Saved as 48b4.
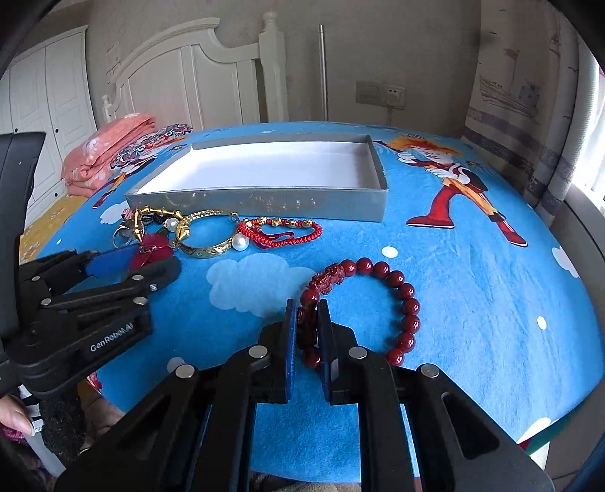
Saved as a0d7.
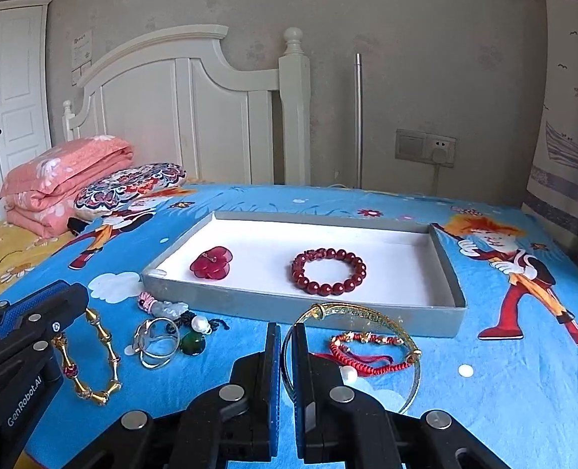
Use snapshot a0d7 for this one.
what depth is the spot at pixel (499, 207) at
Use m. 0.524 m
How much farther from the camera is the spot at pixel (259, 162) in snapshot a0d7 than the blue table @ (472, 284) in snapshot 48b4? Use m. 0.851 m
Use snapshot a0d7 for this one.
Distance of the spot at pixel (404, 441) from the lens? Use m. 0.062 m
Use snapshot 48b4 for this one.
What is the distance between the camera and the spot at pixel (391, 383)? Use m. 0.060 m
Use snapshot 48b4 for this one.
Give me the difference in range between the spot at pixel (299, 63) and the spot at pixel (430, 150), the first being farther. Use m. 0.301 m
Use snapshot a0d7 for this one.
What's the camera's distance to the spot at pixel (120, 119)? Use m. 1.207 m
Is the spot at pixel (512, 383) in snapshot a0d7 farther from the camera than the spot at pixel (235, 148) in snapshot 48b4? No
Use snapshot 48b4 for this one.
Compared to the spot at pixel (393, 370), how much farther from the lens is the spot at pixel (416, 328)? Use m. 0.043 m
